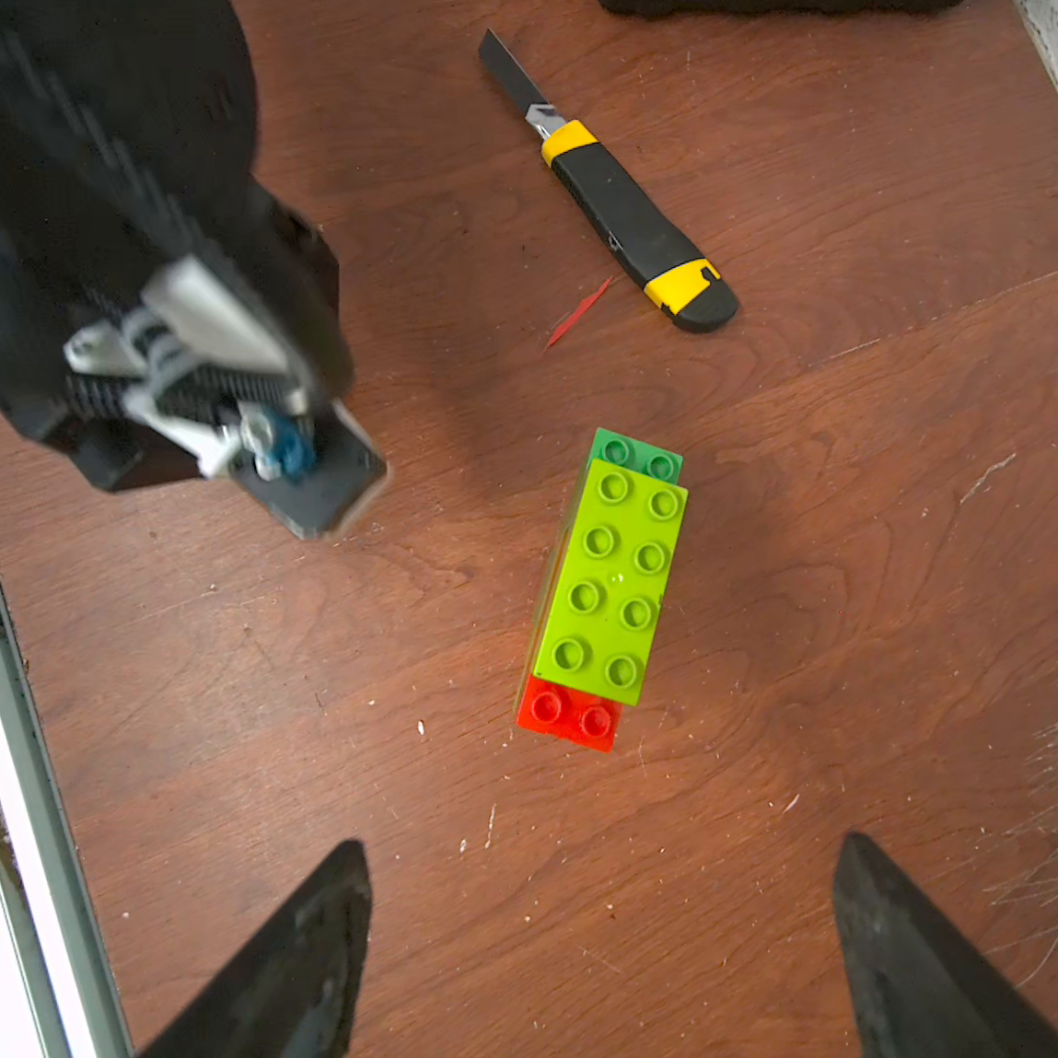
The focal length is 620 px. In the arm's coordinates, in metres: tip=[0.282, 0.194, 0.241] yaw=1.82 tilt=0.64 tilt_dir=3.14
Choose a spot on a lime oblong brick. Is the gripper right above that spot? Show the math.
Lime oblong brick: pixel (607, 575)
Spot straight below the gripper: (528, 698)
Offset right in the image ≈ 0.012 m
Offset up in the image ≈ 0.048 m
Image right, in the arm's axes = (cos(yaw), sin(yaw)) = (cos(1.82), sin(1.82)) = (-0.247, 0.969)
Image up, in the arm's axes = (-sin(yaw), cos(yaw)) = (-0.969, -0.247)
Move = offset right · image right + offset up · image up = 0.012 · (-0.247, 0.969) + 0.048 · (-0.969, -0.247) = (-0.049, 0.000) m
New position = tip + move = (0.282, 0.194) + (-0.049, 0.000) = (0.233, 0.194) m
Length of the move = √((-0.049)² + 0.000²) = 0.049 m
Lined up (within 0.02 m)? 0.049 ≥ 0.02, so no
